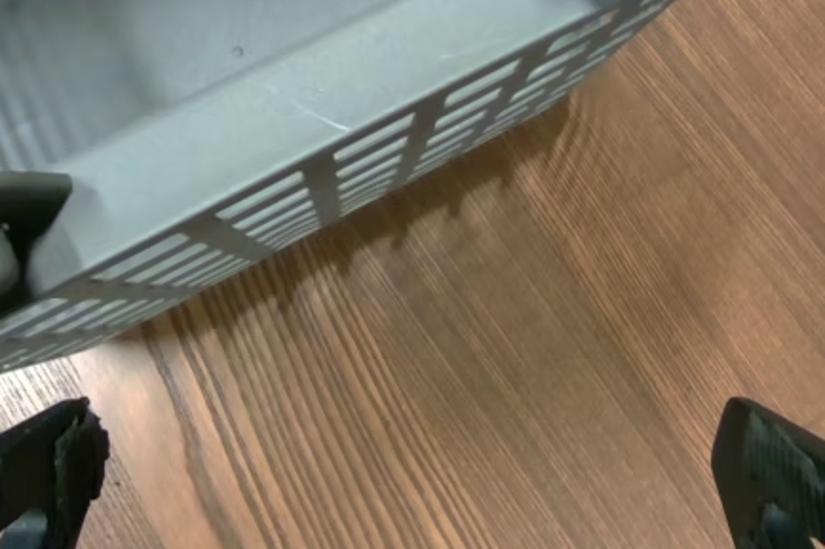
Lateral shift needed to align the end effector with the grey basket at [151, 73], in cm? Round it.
Left: 15 centimetres.
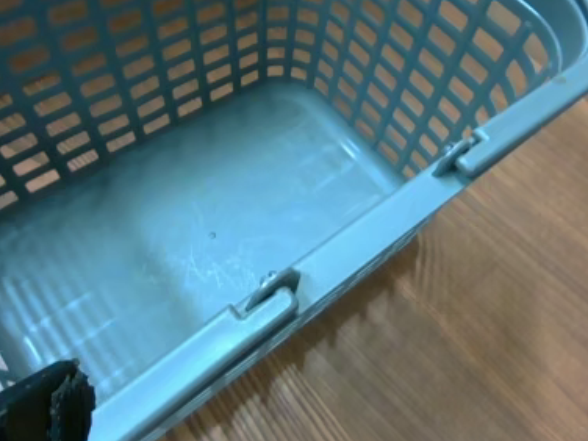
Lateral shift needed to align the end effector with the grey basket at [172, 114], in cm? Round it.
Left: 16 centimetres.
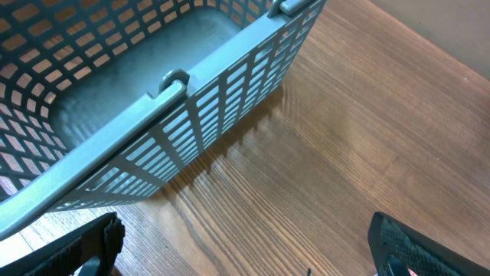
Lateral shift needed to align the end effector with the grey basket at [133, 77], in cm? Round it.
Left: 20 centimetres.
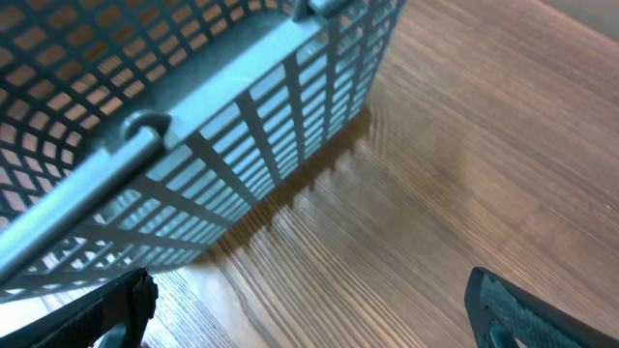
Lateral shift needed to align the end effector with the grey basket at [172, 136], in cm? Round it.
Left: 6 centimetres.
